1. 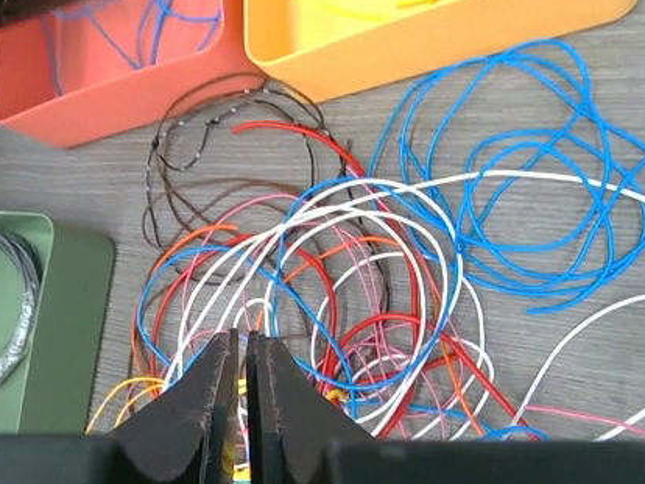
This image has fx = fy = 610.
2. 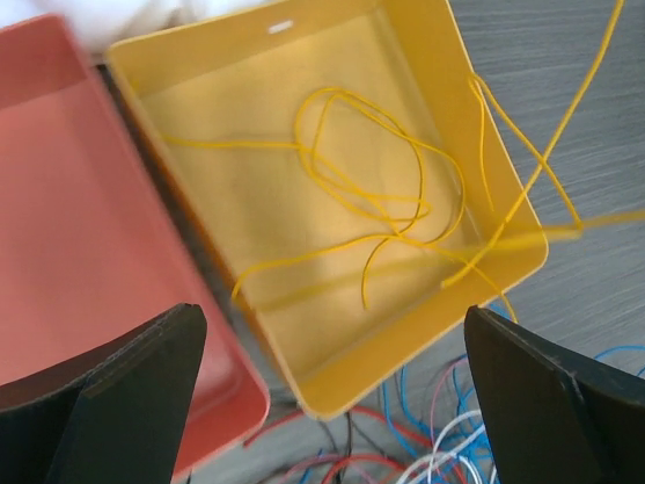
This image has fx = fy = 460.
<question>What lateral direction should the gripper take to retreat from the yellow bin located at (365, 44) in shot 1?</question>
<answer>left</answer>
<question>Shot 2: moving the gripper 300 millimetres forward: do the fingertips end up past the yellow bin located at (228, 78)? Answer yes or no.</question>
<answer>yes</answer>
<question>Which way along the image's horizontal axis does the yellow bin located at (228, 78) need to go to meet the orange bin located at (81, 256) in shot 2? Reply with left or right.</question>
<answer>left</answer>
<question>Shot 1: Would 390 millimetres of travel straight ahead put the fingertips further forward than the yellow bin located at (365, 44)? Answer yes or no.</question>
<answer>yes</answer>
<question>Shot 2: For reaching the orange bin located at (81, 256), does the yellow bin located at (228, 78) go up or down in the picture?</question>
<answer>down</answer>
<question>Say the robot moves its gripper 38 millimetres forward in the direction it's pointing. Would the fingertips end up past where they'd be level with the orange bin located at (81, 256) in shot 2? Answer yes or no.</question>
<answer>no</answer>
